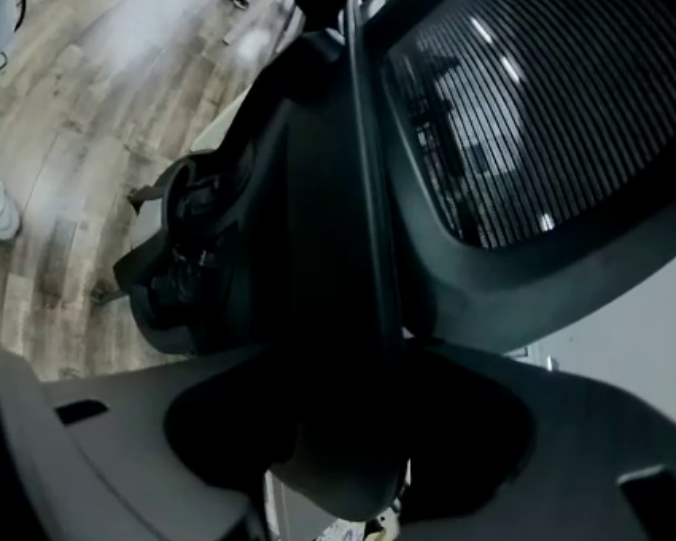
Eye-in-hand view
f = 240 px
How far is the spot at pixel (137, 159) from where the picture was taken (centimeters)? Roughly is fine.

The depth is 75 centimeters.

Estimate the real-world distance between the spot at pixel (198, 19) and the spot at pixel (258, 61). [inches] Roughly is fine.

The distance is about 20 inches.

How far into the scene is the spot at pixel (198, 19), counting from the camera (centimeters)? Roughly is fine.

About 86 centimeters from the camera.

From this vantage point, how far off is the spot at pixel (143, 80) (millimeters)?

702 millimeters, roughly.

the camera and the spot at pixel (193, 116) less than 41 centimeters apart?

nope

